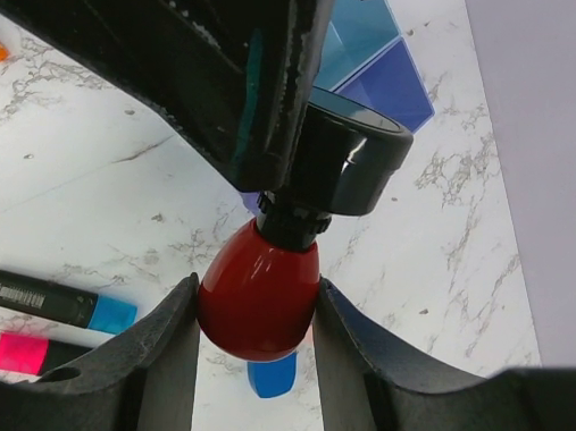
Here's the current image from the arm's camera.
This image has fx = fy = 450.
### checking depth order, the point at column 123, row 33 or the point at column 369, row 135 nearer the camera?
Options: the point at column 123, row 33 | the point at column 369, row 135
the point at column 123, row 33

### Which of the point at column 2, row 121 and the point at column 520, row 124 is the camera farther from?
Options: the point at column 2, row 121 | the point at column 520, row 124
the point at column 520, row 124

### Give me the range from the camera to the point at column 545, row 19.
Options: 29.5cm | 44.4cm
44.4cm

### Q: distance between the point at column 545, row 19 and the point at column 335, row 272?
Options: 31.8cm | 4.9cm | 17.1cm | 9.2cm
31.8cm

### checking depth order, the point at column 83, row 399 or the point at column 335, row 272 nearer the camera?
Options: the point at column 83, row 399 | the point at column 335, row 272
the point at column 83, row 399

